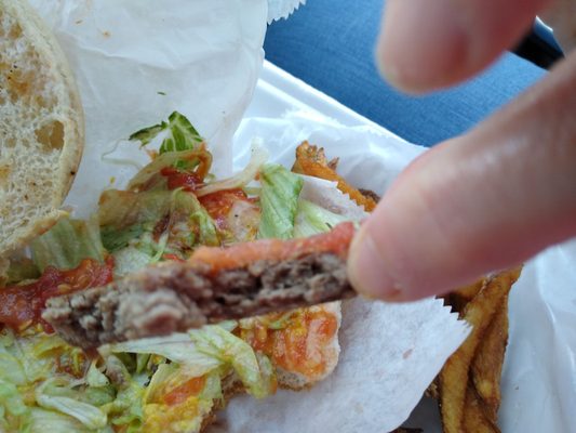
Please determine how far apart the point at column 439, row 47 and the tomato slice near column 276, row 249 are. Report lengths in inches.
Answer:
approximately 2.8 in
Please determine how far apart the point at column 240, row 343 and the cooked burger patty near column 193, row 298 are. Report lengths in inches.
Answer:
approximately 5.2 in
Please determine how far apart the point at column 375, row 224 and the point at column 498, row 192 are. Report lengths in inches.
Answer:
approximately 1.2 in
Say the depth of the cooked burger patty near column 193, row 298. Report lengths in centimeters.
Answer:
approximately 24.7 cm
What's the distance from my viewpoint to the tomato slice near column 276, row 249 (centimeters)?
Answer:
approximately 25.3 cm
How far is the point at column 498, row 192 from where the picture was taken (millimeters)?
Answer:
approximately 217 mm
